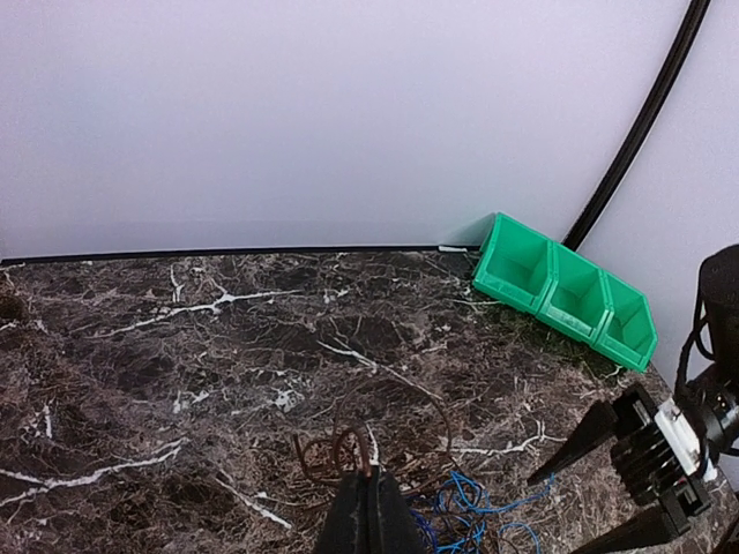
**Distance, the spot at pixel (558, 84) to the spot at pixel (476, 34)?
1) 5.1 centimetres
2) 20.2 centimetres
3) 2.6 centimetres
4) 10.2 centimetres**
2) 20.2 centimetres

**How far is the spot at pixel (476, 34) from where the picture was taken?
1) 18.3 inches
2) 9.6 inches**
1) 18.3 inches

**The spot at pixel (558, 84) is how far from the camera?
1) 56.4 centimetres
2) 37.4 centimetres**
1) 56.4 centimetres

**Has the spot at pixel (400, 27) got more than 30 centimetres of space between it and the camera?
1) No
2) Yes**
2) Yes

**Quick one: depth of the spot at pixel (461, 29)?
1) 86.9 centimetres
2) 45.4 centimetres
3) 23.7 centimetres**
2) 45.4 centimetres

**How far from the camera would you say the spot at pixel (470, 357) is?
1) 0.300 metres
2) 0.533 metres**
2) 0.533 metres

